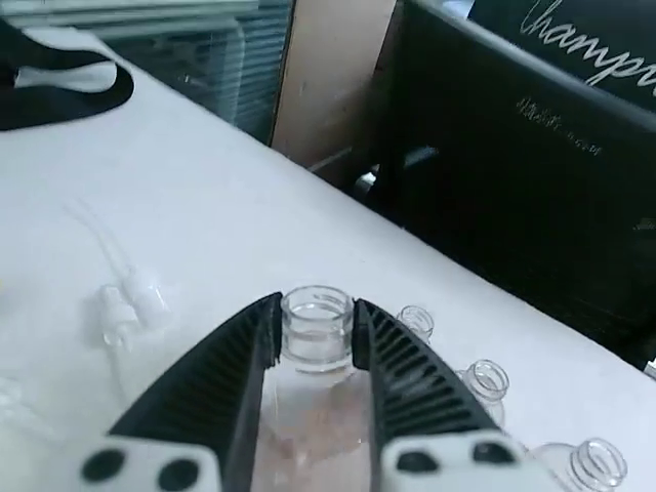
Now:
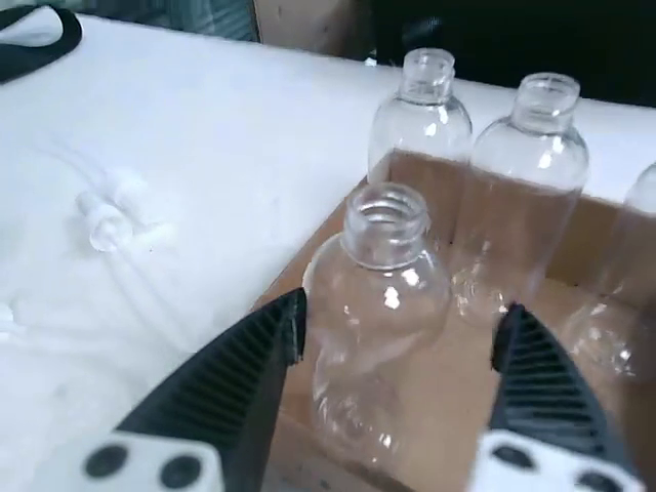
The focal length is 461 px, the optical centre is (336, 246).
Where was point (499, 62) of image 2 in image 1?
[490, 213]
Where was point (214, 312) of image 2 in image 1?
hidden
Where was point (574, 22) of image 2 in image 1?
[557, 208]
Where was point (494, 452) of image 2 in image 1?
on the gripper
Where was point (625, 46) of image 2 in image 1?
[592, 241]
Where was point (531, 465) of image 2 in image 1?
on the gripper
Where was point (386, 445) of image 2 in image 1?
out of view
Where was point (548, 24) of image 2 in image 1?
[537, 201]
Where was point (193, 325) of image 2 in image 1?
hidden
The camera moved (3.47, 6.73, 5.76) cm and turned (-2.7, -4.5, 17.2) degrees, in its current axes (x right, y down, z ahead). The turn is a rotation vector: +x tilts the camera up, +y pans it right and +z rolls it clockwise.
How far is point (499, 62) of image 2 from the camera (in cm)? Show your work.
Match in image 1: (490, 213)
Lens distortion: small
With the camera's turn undone = (490, 213) rotated by (2.7, 4.5, -17.2) degrees = (511, 139)
Shift in y = 139 - 62 = 77 px
Pixels from centre = 139 - 246 = -107 px
Depth = (focal length × move down - pixels from centre × move ahead) / shift = (461 × 6.73 - (-107) × 5.76) / 77 = (3102.53 - (-616.32)) / 77 = 3718.85 / 77 = 48.3 cm
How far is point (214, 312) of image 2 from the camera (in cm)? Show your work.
Match in image 1: hidden, so can't triangulate
Depth by eye ≈ 24.4 cm
